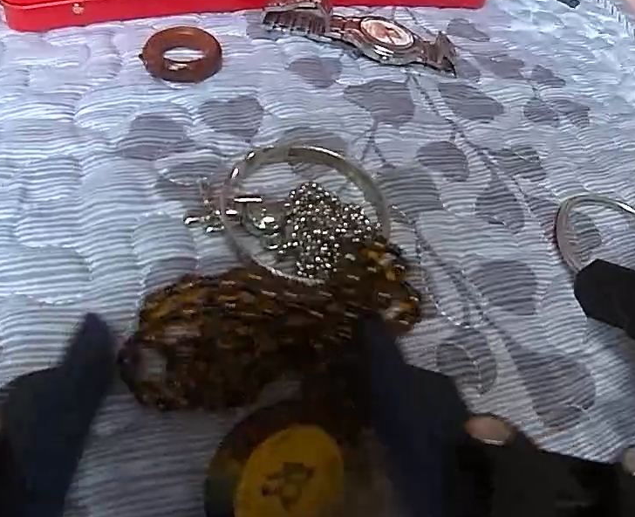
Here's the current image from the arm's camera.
the spot at pixel (x=333, y=57) vs the spot at pixel (x=590, y=346) closest = spot at pixel (x=590, y=346)
3D dist the spot at pixel (x=205, y=497) to the spot at pixel (x=590, y=346) (cm) = 11.7
greater camera distance (the spot at pixel (x=433, y=52), the spot at pixel (x=379, y=479)) = spot at pixel (x=433, y=52)
the spot at pixel (x=153, y=364) to the spot at pixel (x=333, y=57) dist (cm) = 14.7
